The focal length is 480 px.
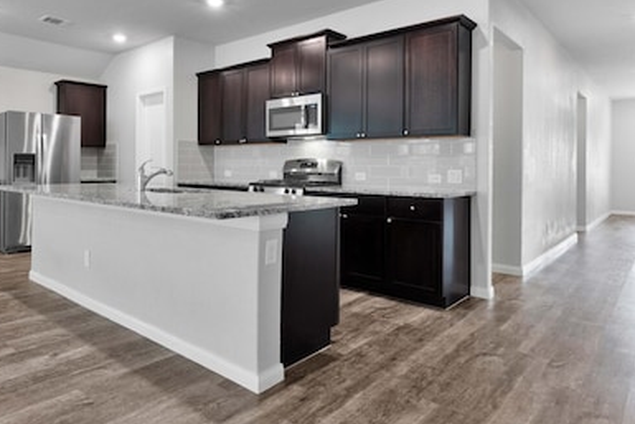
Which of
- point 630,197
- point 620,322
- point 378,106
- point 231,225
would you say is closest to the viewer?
point 231,225

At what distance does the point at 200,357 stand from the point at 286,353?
1.56 ft

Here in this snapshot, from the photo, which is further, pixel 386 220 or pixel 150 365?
pixel 386 220

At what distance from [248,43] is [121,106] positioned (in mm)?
2158

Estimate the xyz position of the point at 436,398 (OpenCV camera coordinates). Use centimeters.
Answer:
(55, 88, 245)

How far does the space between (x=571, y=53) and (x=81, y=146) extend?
7097 mm

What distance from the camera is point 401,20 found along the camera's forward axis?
14.6 ft

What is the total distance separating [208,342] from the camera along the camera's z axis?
264cm

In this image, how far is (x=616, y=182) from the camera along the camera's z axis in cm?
1172

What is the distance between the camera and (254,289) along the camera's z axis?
7.71 feet

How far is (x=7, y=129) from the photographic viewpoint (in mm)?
5465

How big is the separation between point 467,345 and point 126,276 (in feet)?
7.36

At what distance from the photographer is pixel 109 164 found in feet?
22.7

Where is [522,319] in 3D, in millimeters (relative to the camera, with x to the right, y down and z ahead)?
(1457, 760, 3751)

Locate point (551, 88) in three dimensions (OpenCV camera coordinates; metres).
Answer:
(2.80, -1.52, 6.06)

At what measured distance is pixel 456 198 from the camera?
157 inches

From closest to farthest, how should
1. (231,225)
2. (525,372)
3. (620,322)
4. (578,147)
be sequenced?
(231,225) → (525,372) → (620,322) → (578,147)

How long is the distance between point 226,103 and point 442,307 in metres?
3.56

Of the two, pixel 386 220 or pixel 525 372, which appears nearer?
pixel 525 372

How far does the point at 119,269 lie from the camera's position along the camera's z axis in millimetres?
3244

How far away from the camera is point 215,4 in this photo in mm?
4592

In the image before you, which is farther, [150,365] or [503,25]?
[503,25]

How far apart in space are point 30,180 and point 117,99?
5.59ft
